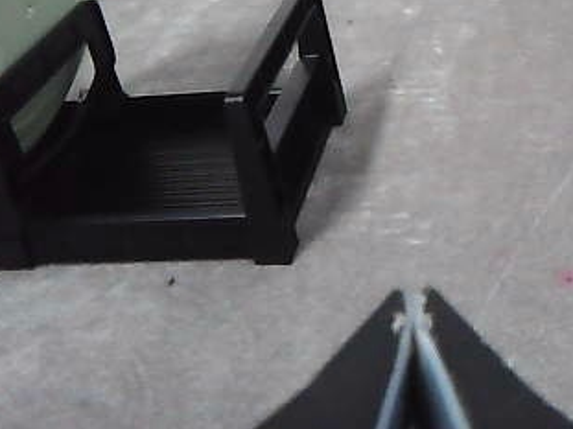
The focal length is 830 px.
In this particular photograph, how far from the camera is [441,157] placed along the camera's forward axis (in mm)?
381

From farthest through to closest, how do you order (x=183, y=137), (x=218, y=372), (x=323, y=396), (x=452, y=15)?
1. (x=452, y=15)
2. (x=183, y=137)
3. (x=218, y=372)
4. (x=323, y=396)

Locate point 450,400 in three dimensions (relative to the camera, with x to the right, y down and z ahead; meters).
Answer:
(0.018, 0.021, 0.093)

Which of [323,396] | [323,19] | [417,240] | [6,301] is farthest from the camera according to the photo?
[323,19]

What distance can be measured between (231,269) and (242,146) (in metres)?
0.06

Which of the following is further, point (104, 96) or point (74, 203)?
point (104, 96)

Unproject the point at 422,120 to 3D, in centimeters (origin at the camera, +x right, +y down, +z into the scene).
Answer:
(6.8, -4.7, 41.0)

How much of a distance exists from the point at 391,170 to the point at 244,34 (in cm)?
20.4

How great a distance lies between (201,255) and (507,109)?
0.539 feet

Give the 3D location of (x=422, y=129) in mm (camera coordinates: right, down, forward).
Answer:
(67, -42, 404)

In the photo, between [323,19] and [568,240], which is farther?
[323,19]

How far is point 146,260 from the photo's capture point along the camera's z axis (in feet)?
1.22

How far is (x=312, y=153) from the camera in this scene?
396mm

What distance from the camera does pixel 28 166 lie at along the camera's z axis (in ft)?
1.26

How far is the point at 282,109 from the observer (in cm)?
36.3

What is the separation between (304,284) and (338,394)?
0.24 metres

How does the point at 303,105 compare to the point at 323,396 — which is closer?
the point at 323,396

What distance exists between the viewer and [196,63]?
0.52m

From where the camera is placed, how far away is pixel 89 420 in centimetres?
30.6

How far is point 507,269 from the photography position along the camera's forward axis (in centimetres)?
31.2

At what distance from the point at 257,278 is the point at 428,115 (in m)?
0.13

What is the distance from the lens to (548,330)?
0.28 metres

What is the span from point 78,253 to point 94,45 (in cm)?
11.1
